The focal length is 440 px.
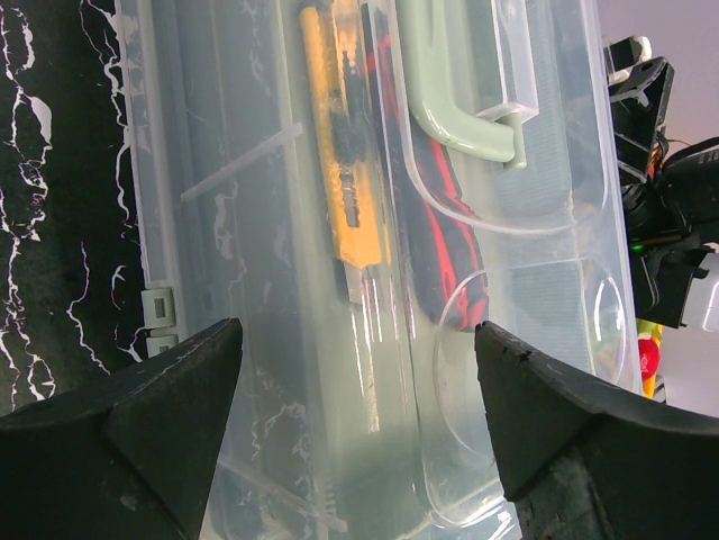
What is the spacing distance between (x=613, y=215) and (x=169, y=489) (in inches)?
8.34

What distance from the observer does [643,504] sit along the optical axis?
62 mm

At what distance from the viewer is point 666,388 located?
774 millimetres

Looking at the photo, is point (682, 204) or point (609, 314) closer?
point (609, 314)

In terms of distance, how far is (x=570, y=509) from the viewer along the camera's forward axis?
81 mm

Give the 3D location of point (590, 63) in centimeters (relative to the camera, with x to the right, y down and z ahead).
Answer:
(10.8, -9.9, 20.4)

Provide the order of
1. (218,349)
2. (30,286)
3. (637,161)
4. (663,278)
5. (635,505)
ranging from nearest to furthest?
1. (635,505)
2. (218,349)
3. (30,286)
4. (637,161)
5. (663,278)

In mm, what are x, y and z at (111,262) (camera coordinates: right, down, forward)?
(-155, -7, 270)

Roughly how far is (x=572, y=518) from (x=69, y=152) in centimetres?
30.4

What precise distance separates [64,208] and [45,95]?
6.8 centimetres

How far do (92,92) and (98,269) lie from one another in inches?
4.36

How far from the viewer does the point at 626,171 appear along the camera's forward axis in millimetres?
292

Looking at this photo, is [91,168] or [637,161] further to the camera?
[637,161]

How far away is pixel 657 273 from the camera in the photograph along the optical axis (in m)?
0.384

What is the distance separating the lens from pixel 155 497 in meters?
0.088

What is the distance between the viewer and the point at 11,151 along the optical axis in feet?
0.800

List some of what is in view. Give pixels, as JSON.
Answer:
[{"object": "yellow knife", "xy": [343, 191]}]

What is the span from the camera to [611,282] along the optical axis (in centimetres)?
20.9
